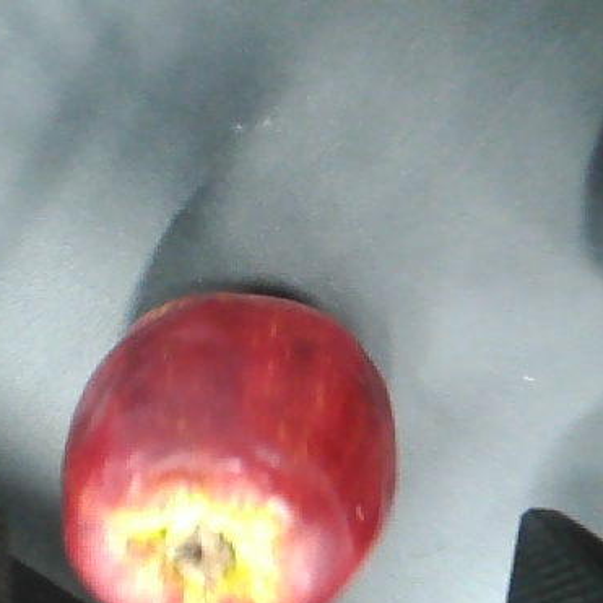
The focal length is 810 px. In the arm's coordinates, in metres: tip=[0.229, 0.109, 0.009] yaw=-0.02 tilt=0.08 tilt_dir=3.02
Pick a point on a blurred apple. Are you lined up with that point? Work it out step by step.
Blurred apple: at (231, 472)
Spot straight below the gripper: (287, 449)
Gap right in the image ≈ -0.010 m
Gap up in the image ≈ -0.004 m
Image right, in the arm's axes = (cos(yaw), sin(yaw)) = (cos(-0.02), sin(-0.02)) = (1.000, -0.020)
Image up, in the arm's axes = (-sin(yaw), cos(yaw)) = (0.020, 1.000)
Move = gap right · image right + gap up · image up = -0.010 · (1.000, -0.020) + (-0.004) · (0.020, 1.000) = (-0.010, -0.004) m
Goal = tip + move = (0.229, 0.109) + (-0.010, -0.004) = (0.219, 0.105) m
Distance to move = √((-0.010)² + (-0.004)²) = 0.011 m
Lined up (within 0.02 m)? 0.011 < 0.02, so yes
